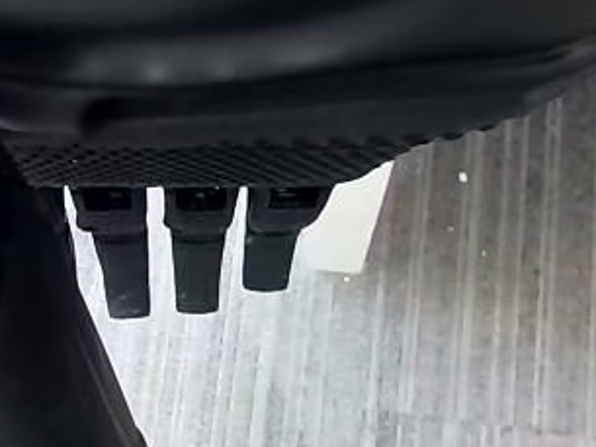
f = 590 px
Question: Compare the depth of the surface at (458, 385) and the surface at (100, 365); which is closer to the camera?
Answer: The surface at (100, 365)

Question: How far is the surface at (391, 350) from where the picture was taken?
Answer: 606 mm

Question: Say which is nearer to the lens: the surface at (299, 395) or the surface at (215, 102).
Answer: The surface at (215, 102)

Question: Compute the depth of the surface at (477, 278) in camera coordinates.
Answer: 630 mm

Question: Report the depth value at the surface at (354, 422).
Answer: 587 mm

